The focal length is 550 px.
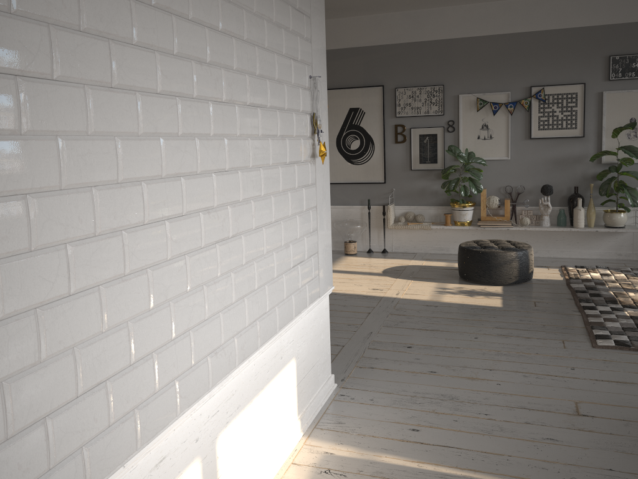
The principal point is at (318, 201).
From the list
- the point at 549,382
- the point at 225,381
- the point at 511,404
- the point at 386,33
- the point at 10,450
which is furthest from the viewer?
the point at 386,33

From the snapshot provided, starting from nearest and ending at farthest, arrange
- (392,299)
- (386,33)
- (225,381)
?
(225,381) → (392,299) → (386,33)

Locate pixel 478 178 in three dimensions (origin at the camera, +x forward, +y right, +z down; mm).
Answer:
(6281, 1814, -263)

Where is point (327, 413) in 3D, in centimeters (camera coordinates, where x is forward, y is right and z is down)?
(289, 4, 111)

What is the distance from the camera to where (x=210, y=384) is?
1.84m

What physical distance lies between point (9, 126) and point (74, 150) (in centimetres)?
17

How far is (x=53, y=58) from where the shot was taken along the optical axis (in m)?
1.20

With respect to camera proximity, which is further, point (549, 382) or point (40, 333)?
point (549, 382)

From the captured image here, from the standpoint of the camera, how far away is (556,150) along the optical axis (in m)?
6.39

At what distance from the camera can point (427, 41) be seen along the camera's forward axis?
6.72m

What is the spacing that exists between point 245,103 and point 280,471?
1568mm

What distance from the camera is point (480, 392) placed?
121 inches

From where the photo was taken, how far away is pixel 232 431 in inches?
80.0

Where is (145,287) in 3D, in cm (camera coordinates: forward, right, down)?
(150, -47, 23)

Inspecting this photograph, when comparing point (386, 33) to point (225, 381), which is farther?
point (386, 33)

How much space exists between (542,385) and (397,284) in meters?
2.37

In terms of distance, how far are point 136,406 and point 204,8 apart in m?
1.22

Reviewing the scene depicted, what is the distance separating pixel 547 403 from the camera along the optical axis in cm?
292

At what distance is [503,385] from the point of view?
10.3 ft

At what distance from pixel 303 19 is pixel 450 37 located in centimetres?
445

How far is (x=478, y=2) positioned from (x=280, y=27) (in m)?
4.81

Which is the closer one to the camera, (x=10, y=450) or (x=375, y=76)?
(x=10, y=450)

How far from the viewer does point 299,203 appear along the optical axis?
103 inches
